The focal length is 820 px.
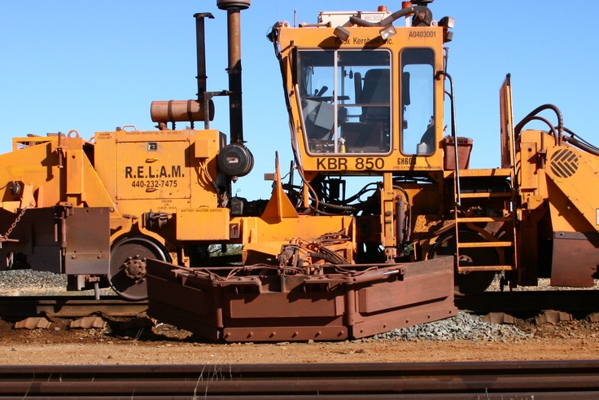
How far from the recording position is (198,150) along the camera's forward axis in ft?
34.7

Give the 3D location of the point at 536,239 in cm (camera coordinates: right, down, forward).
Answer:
(296, 49, 1009)

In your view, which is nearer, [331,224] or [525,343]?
[525,343]

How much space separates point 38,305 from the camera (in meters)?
10.8

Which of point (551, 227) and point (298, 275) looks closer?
point (298, 275)

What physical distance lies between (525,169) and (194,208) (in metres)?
4.19

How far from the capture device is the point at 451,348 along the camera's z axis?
833cm

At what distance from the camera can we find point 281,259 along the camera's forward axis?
879 centimetres

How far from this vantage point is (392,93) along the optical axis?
33.2 feet

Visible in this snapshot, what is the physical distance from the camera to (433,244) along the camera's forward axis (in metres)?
10.2

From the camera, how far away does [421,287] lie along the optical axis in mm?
8394

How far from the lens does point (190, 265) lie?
10.7 metres

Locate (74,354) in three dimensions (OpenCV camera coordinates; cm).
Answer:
(-227, 156, 846)

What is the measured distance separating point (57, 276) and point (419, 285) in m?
13.8

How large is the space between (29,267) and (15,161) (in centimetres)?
137

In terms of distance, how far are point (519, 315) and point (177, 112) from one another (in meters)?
5.15

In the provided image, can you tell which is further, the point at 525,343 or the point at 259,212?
the point at 259,212

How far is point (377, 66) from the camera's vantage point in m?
10.2

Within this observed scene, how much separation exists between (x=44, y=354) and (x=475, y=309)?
503 cm

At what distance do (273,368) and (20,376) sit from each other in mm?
1927

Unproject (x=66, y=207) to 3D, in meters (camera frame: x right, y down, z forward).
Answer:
(-2.88, 0.09, 10.42)
